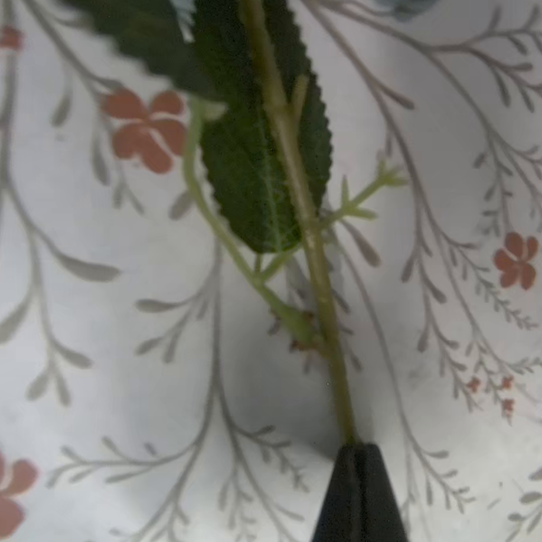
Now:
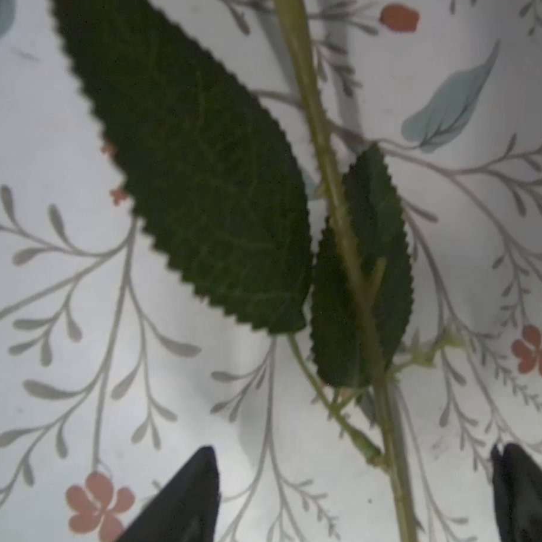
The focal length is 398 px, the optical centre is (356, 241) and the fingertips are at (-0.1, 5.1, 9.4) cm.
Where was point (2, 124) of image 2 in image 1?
out of view
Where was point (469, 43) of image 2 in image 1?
out of view
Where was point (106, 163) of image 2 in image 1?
out of view
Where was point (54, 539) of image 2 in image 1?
out of view
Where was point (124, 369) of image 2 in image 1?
[10, 302]
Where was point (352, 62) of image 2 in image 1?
out of view
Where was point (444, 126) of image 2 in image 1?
out of view
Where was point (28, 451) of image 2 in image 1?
out of view
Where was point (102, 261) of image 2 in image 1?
out of view
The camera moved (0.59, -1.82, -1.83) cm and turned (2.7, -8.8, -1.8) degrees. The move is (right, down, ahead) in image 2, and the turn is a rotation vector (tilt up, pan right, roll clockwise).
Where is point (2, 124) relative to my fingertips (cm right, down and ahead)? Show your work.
In image 1: out of view, so can't triangulate
Estimated depth ≈ 9.3 cm
Right of the camera = (x − centre x) × depth / focal length = (2 − 356) × 9.3 / 398 = -8.3 cm
Down from the camera = (y − centre y) × depth / focal length = (124 − 241) × 9.3 / 398 = -2.7 cm
Offset = (right, down, depth) − fingertips = (-8.3, -2.7, 9.3) − (-0.1, 5.1, 9.4) = (-8.2, -7.8, -0.1) cm
Between the fingers? no
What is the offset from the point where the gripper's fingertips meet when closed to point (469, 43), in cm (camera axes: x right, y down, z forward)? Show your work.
In image 1: out of view, so can't triangulate
Estimated depth ≈ 10.2 cm
Right of the camera ≈ 2.9 cm
Down from the camera ≈ -4.7 cm
Offset = (right, down, depth) − fingertips = (2.9, -4.7, 10.2) − (-0.1, 5.1, 9.4) = (3.0, -9.8, 0.8) cm
Between the fingers? no
